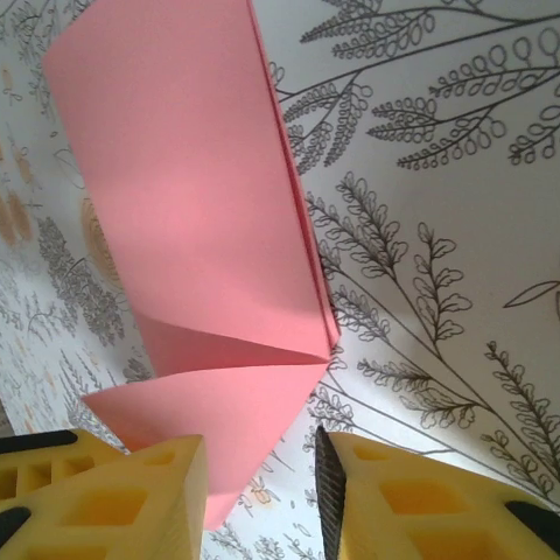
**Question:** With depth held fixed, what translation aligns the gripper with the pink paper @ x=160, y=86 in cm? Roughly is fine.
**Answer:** left by 3 cm, up by 7 cm

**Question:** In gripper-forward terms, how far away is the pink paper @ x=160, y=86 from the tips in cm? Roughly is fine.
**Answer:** 6 cm

